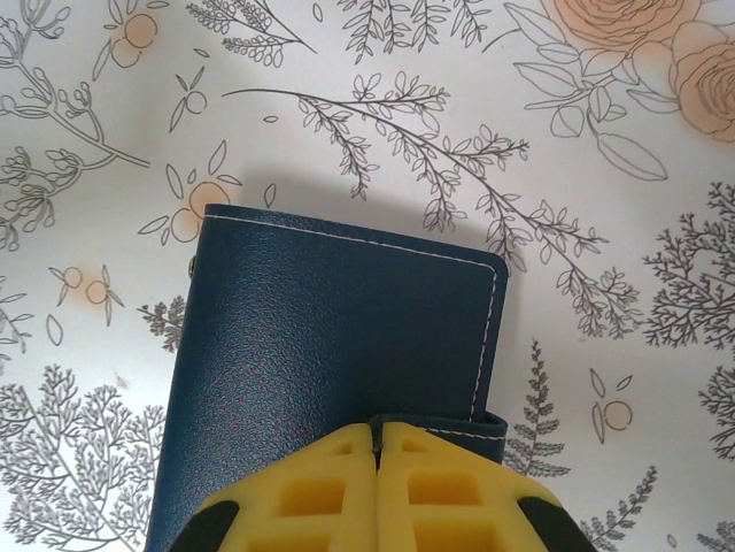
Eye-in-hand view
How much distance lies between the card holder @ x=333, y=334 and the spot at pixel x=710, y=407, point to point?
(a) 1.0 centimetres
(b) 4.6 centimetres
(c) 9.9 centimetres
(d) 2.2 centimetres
(c) 9.9 centimetres
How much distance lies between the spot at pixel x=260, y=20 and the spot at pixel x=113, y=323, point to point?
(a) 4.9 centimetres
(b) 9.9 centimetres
(b) 9.9 centimetres
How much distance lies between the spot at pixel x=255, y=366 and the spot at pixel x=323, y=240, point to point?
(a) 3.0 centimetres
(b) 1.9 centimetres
(a) 3.0 centimetres
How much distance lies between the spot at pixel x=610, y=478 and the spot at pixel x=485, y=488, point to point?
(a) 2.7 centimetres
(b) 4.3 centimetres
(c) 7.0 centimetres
(c) 7.0 centimetres
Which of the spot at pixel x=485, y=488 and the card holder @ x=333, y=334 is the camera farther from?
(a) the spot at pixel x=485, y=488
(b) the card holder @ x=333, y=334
(b) the card holder @ x=333, y=334
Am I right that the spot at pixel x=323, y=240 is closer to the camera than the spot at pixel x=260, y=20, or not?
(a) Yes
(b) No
(a) Yes
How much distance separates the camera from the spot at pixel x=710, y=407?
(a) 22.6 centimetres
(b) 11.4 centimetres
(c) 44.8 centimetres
(b) 11.4 centimetres
